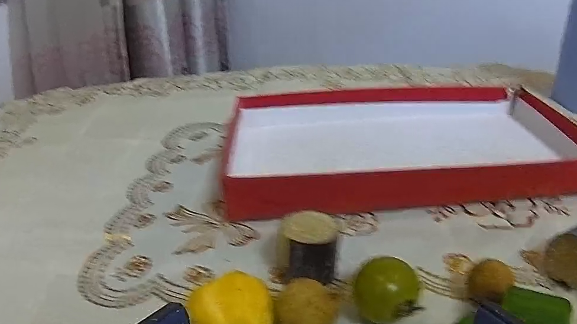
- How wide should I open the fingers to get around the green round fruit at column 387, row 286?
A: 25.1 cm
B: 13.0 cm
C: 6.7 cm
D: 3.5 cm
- D
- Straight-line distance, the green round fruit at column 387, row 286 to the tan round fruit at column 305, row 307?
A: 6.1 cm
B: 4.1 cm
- B
